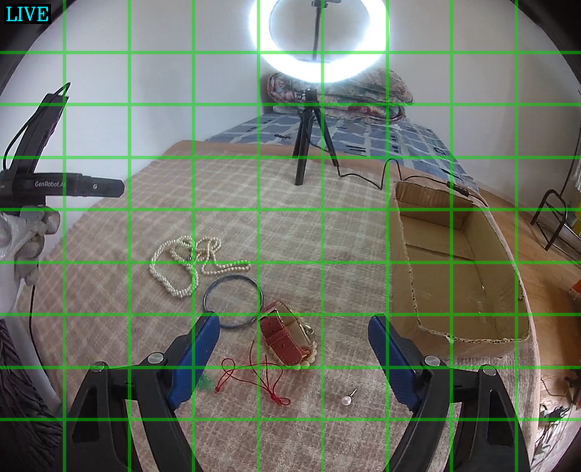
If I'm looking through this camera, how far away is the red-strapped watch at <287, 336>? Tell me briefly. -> Estimated at 16.3cm.
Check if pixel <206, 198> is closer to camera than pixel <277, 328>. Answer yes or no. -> no
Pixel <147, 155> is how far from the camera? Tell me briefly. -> It's 53.5cm away.
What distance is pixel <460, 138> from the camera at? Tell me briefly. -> That's 110.4cm.
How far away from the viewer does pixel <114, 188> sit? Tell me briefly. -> About 16.6cm from the camera.
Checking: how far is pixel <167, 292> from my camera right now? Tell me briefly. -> The depth is 24.4cm.
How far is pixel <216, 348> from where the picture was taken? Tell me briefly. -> 20.0cm from the camera.
